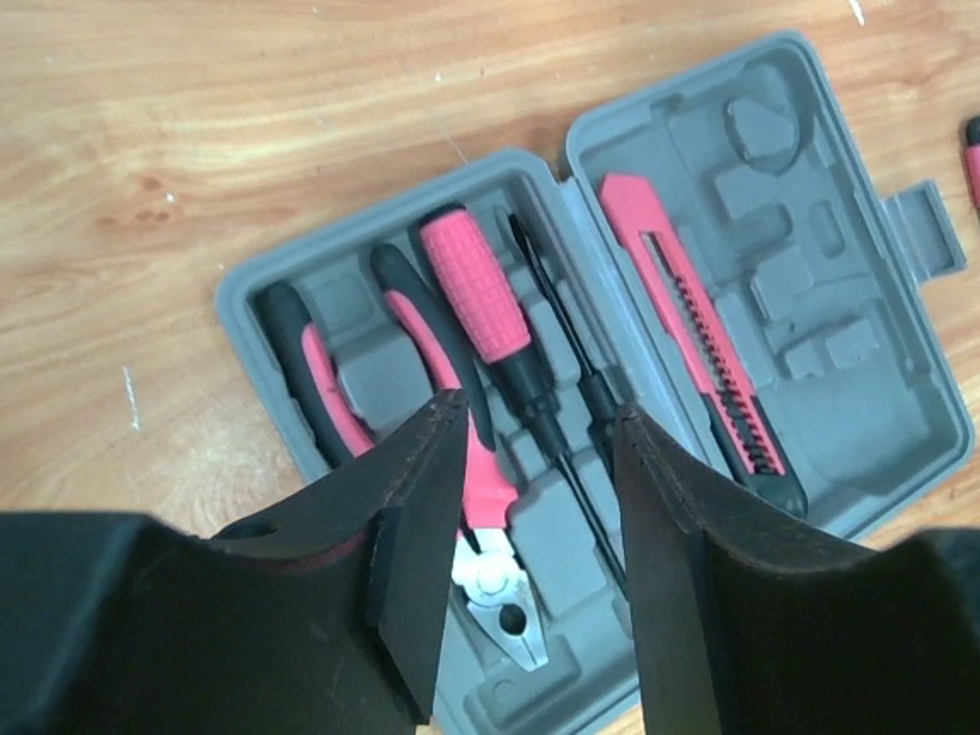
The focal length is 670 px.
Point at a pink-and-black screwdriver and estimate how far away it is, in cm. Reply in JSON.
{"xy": [466, 265], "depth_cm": 23.0}
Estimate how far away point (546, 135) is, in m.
0.265
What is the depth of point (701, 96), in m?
0.267
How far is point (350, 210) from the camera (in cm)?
24.3
